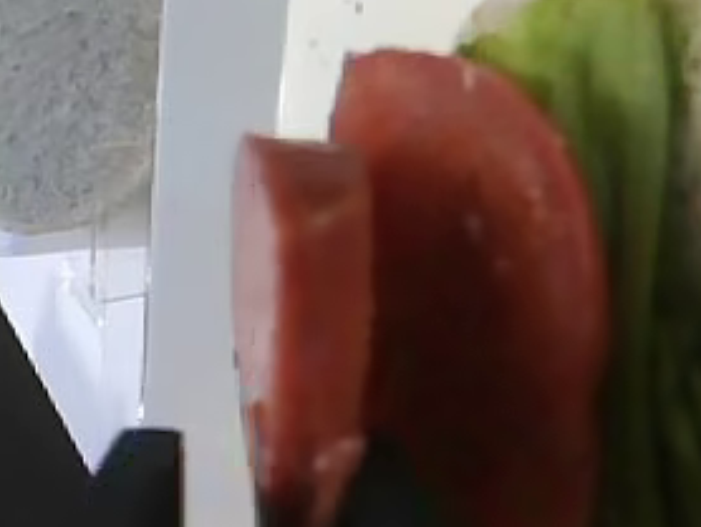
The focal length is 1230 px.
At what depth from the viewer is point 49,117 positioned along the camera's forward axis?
0.275 m

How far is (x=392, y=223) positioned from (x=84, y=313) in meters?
0.293

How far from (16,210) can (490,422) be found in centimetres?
18.0

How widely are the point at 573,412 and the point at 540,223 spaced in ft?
0.061

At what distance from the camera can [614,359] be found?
4.91 inches

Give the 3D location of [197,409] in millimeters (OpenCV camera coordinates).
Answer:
(-35, 34, 283)

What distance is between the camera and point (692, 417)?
0.129 meters

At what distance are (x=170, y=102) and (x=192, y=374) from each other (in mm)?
65

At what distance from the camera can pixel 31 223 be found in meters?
0.287

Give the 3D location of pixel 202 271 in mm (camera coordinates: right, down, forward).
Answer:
(-32, 2, 267)

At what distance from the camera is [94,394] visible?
41.6 cm

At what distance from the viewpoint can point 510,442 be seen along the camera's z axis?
12.9 cm

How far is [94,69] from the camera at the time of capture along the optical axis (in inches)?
10.81

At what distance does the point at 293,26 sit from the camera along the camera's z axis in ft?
0.801

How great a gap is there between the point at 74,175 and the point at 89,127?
12 mm

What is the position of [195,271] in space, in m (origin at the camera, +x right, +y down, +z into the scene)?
(-0.034, 0.002, 0.267)

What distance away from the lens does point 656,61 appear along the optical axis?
0.430ft
